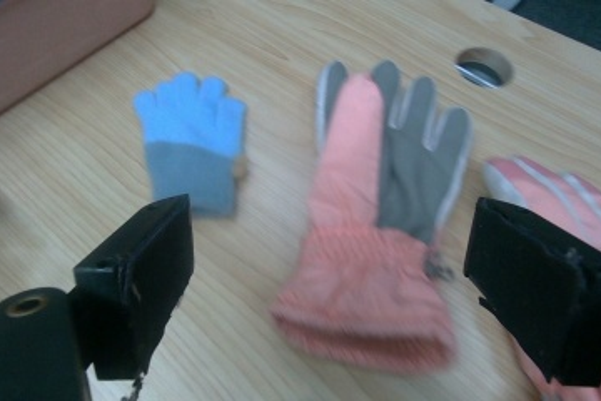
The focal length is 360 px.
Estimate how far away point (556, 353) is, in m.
0.068
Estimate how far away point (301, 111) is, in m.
0.293
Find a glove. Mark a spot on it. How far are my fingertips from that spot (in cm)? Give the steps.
Where the fingertips would meet: pixel (321, 228), depth ≈ 11.2 cm
Glove: pixel (191, 117), depth ≈ 27.6 cm
Ahead = object depth − fingertip depth = 27.6 − 11.2 = 16.4 cm
Right of the fingertips ≈ -8.6 cm
Down from the fingertips ≈ -7.2 cm
Straight-line distance = √(ahead² + right² + down²) = √(16.4² + (-8.6)² + (-7.2)²) = 19.9 cm
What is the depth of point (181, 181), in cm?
25.0
